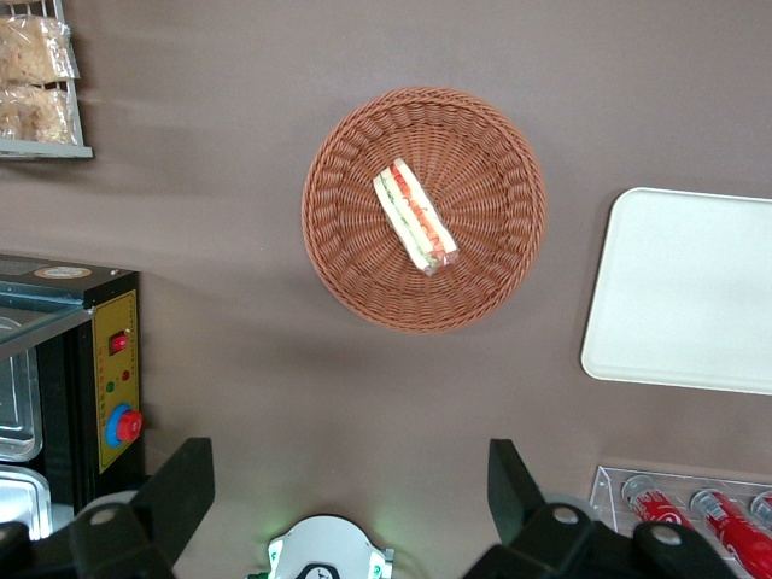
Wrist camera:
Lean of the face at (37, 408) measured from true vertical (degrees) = 68°
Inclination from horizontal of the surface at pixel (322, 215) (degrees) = 54°
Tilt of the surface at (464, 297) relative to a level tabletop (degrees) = 41°
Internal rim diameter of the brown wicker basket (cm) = 27.8 cm
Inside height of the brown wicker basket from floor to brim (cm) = 4.4 cm
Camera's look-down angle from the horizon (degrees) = 76°
